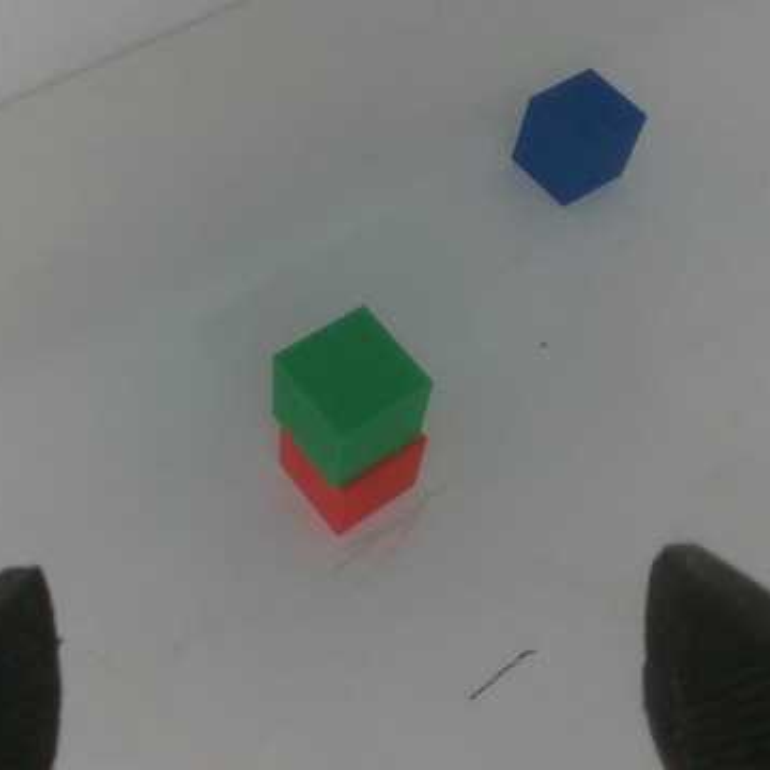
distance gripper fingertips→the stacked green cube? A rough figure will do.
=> 29 centimeters
